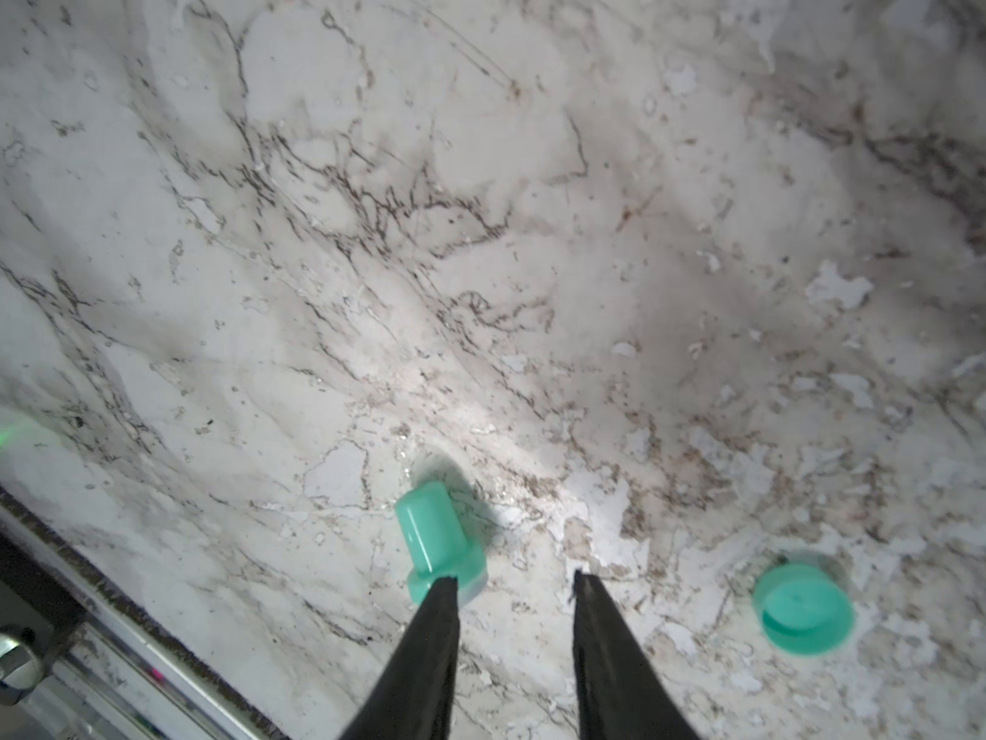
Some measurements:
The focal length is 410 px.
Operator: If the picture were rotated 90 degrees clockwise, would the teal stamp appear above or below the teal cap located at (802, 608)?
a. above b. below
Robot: a
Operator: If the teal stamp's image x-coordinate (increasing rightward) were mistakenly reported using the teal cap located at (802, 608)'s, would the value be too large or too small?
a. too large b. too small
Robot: a
